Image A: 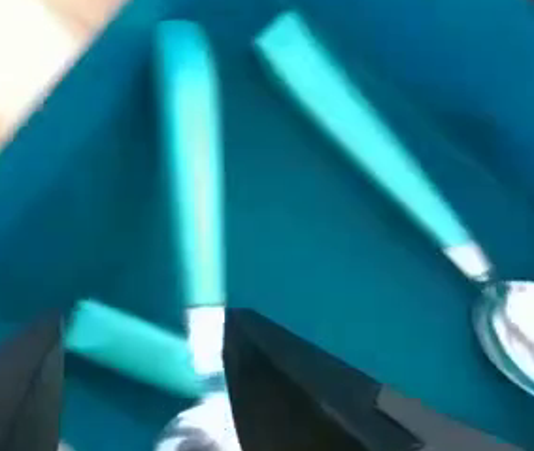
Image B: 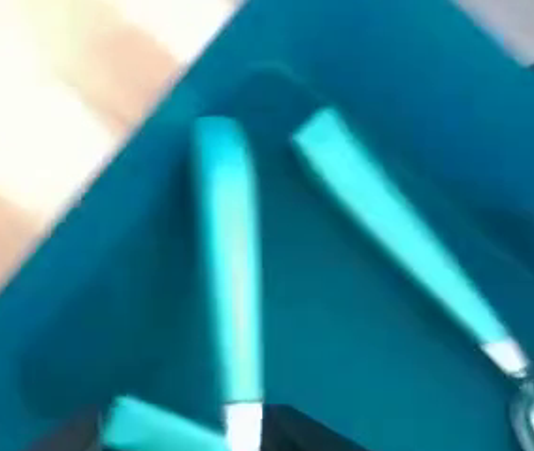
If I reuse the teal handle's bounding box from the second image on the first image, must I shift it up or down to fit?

up

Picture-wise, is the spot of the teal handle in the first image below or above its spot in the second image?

above

